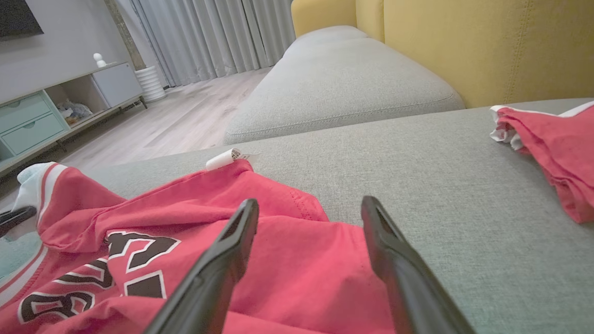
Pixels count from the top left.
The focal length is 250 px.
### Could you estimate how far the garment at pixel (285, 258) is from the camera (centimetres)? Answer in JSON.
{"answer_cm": 16.0}

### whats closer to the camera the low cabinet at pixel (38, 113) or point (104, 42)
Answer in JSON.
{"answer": "low cabinet at pixel (38, 113)"}

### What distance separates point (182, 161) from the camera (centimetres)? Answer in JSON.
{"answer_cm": 40.1}

